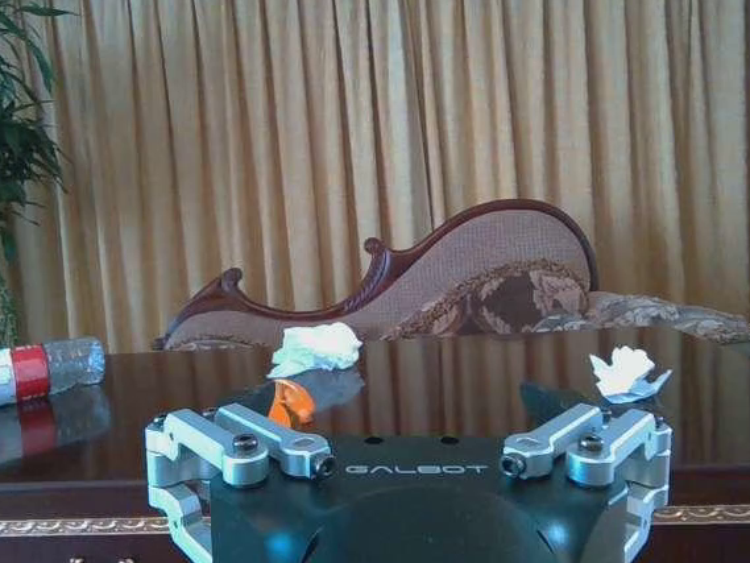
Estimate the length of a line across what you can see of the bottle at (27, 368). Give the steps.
True size ~ 5.7 cm
Edges: (23, 347), (33, 397)
Apparent size = sqrt((33 - 23)**2 + (397 - 347)**2) = 51 px
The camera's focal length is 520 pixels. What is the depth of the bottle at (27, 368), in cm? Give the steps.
Distance from the camera = focal length * true size / apparent size = 520 * 5.7 / 51 = 58.1 cm
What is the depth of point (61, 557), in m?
0.371
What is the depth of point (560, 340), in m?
0.689
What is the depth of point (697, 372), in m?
0.505
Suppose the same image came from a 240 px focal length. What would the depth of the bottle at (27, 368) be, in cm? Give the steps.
Distance from the camera = focal length * true size / apparent size = 240 * 5.7 / 51 = 26.8 cm
